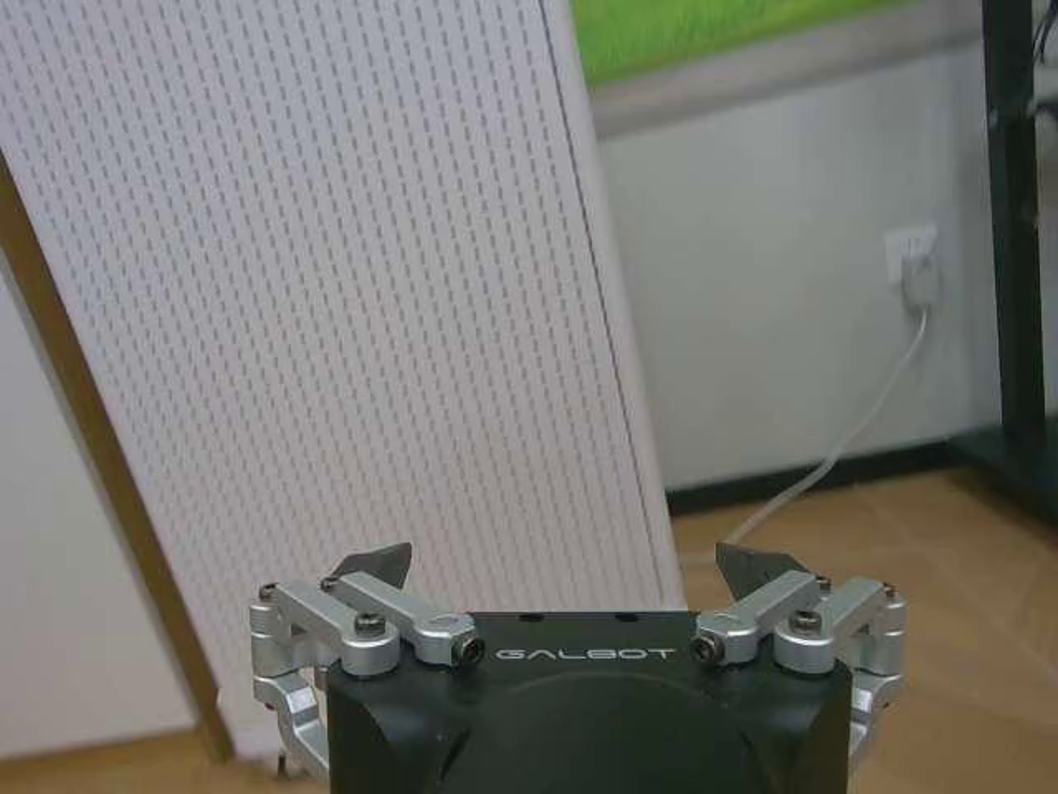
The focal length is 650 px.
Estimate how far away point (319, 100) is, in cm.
57.8
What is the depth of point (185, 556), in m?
0.709
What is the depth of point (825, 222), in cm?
107.8
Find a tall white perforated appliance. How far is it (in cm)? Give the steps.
Position in the image: (333, 331)
Edge pixels: (94, 377), (621, 274)
Size in the image = sqrt((621 - 94)^2 + (377 - 274)^2) = 537 px
Physical size: about 54.1 cm
Distance from the camera = focal length * physical size / size in the image = 650 * 54.1 / 537 = 65.5 cm
